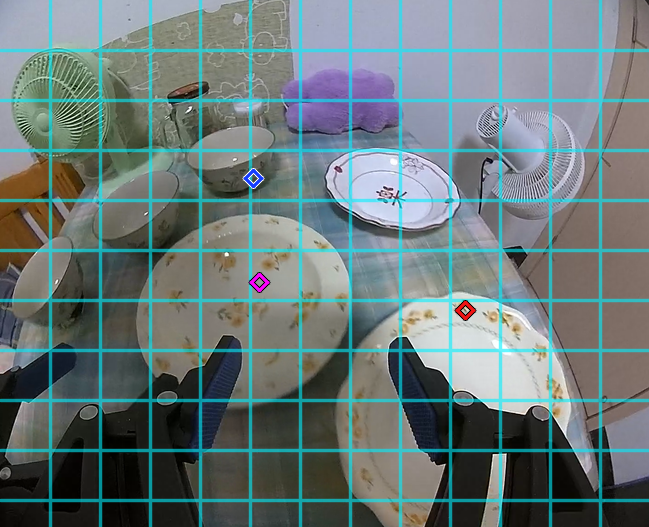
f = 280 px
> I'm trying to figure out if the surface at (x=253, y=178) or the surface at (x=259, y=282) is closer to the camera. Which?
the surface at (x=259, y=282)
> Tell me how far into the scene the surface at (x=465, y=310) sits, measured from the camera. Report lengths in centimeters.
approximately 23.5cm
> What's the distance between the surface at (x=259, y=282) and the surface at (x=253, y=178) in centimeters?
approximately 15.3cm
